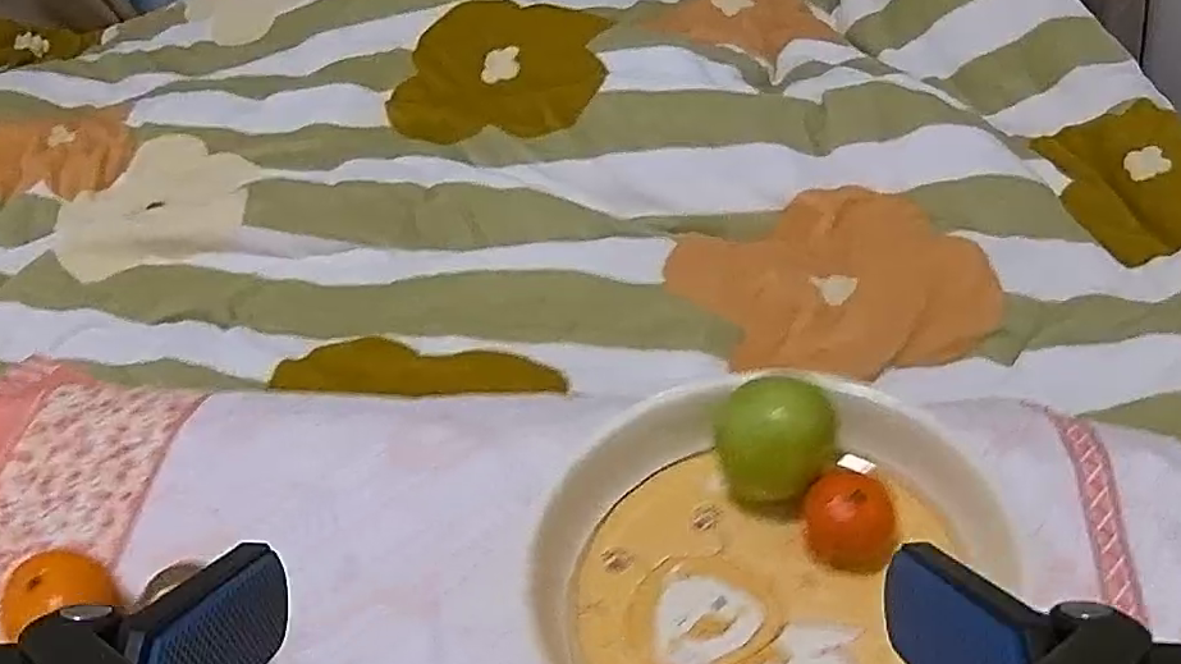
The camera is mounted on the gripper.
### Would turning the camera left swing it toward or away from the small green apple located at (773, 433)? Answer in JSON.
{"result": "away from"}

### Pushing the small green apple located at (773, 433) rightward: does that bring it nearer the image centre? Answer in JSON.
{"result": "no"}

